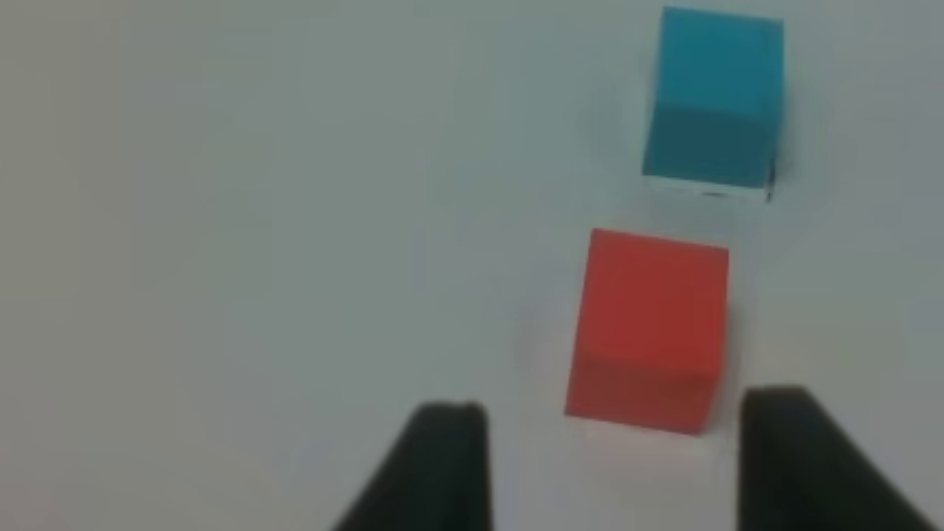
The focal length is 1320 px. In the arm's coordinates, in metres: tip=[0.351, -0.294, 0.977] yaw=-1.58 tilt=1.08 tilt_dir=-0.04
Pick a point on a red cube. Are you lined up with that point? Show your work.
Red cube: pixel (648, 328)
Where the gripper would land if lowered straight down: below the image
Offset right in the image ~ 0.032 m
Offset up in the image ~ 0.127 m
Image right, in the arm's axes = (cos(yaw), sin(yaw)) = (cos(-1.58), sin(-1.58)) = (-0.009, -1.000)
Image up, in the arm's axes = (-sin(yaw), cos(yaw)) = (1.000, -0.009)
Move = offset right * image right + offset up * image up = 0.032 * (-0.009, -1.000) + 0.127 * (1.000, -0.009) = (0.127, -0.033) m
Target = tip + move = (0.351, -0.294) + (0.127, -0.033) = (0.478, -0.327) m
Length of the move = sqrt(0.127**2 + (-0.033)**2) = 0.131 m
Lined up (within 0.02 m)? 0.131 >= 0.02, so no
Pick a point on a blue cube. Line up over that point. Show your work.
Blue cube: pixel (716, 97)
Where the gripper would land if lowered straight down: below the image
Offset right in the image ~ 0.058 m
Offset up in the image ~ 0.210 m
Image right, in the arm's axes = (cos(yaw), sin(yaw)) = (cos(-1.58), sin(-1.58)) = (-0.009, -1.000)
Image up, in the arm's axes = (-sin(yaw), cos(yaw)) = (1.000, -0.009)
Move = offset right * image right + offset up * image up = 0.058 * (-0.009, -1.000) + 0.210 * (1.000, -0.009) = (0.209, -0.060) m
Target = tip + move = (0.351, -0.294) + (0.209, -0.060) = (0.560, -0.354) m
Length of the move = sqrt(0.209**2 + (-0.060)**2) = 0.217 m
Lined up to begin with (within 0.02 m)? 0.217 >= 0.02, so no
